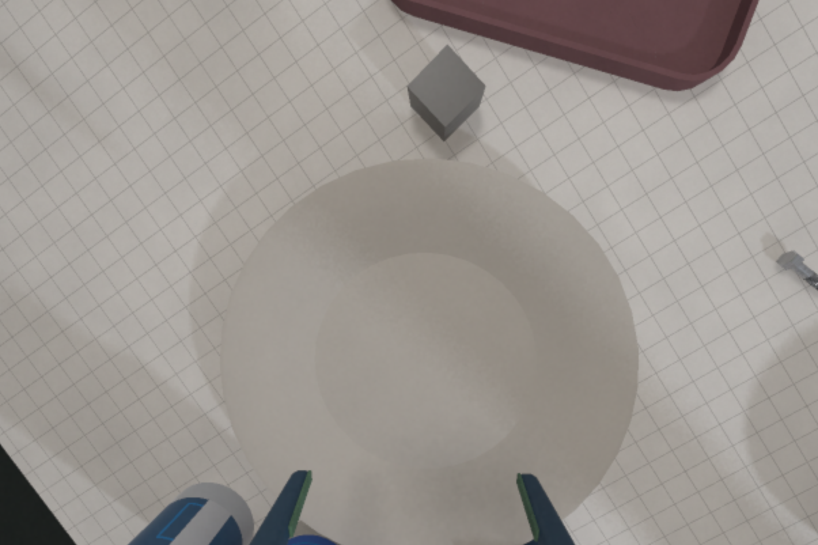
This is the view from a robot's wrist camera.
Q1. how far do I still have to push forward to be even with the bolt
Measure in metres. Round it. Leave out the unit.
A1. 0.09

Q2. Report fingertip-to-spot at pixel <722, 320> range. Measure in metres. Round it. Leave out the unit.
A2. 0.21

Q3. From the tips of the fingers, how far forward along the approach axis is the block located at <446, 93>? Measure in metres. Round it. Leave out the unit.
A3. 0.10

